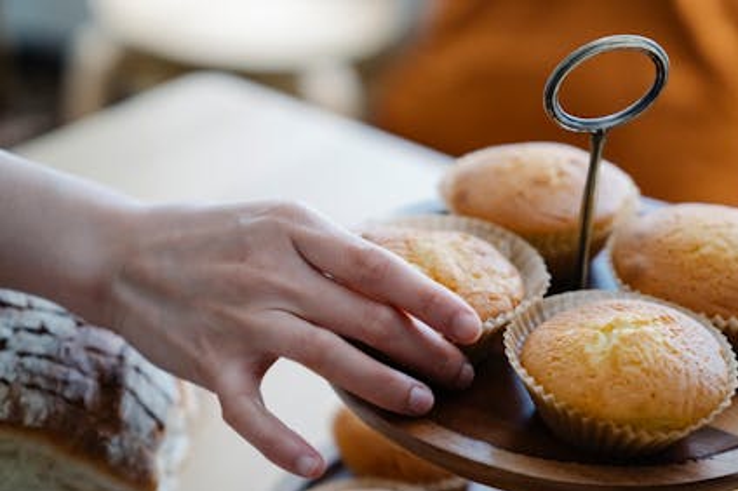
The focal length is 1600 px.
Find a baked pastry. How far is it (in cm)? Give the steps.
Position in the image: (620, 369)
Edges: (507, 349), (735, 389)
Span in pixels = sqrt((735 - 507)^2 + (389 - 349)^2) = 231 px
Real span: about 7.6 cm
Depth = focal length * real span / span in pixels = 1600 * 7.6 / 231 = 52.6 cm
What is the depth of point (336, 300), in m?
0.525
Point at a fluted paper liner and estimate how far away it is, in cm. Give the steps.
Position in the image: (592, 425)
Edges: (505, 343), (705, 423)
Span in pixels = sqrt((705 - 505)^2 + (423 - 343)^2) = 215 px
Real span: about 7.0 cm
Depth = focal length * real span / span in pixels = 1600 * 7.0 / 215 = 52.1 cm
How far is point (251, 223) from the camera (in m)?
0.543
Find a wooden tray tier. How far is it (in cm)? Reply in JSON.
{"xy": [677, 472], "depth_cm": 50.9}
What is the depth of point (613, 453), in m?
0.520
